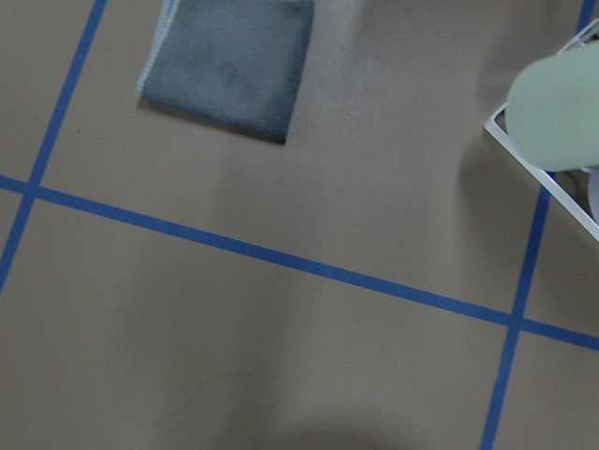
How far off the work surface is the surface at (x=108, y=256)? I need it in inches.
approximately 0.0 inches

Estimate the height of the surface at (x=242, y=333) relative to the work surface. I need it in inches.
approximately 0.0 inches

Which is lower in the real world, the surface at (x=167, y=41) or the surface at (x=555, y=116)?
the surface at (x=167, y=41)

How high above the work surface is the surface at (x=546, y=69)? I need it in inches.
approximately 3.3 inches

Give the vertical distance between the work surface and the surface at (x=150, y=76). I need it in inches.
approximately 0.6 inches

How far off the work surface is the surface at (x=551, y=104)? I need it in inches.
approximately 3.6 inches

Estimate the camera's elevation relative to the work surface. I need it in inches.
approximately 13.5 inches

